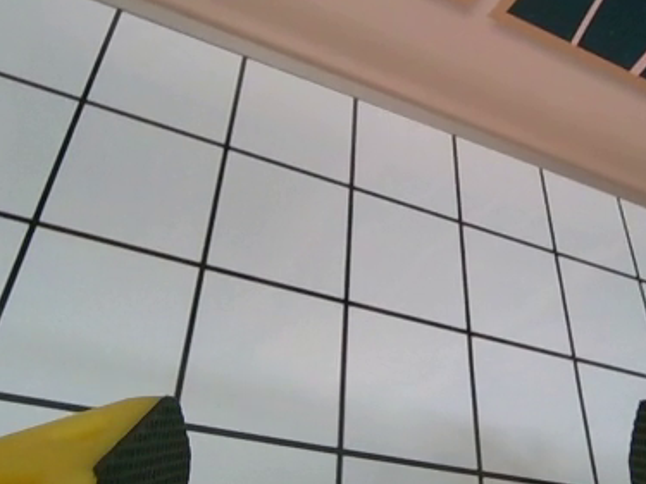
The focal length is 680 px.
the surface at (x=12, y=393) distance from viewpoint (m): 0.365
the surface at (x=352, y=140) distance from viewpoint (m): 0.556
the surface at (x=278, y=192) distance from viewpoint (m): 0.498
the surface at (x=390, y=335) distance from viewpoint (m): 0.475
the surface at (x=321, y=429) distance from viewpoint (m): 0.420
